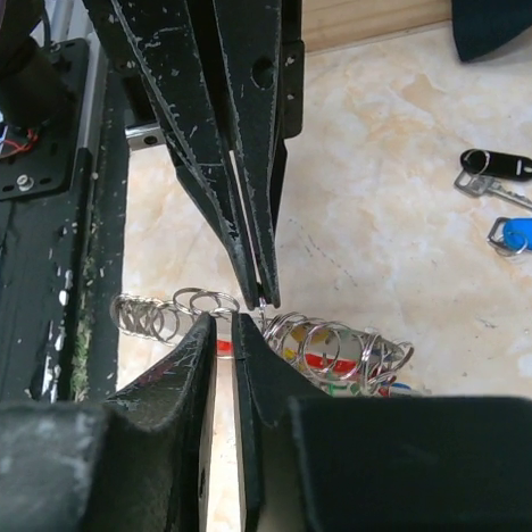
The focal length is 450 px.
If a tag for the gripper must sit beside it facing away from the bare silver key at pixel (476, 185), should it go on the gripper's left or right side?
left
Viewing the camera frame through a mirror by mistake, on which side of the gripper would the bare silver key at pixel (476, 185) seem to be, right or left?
left
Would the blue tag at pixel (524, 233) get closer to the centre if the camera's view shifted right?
yes
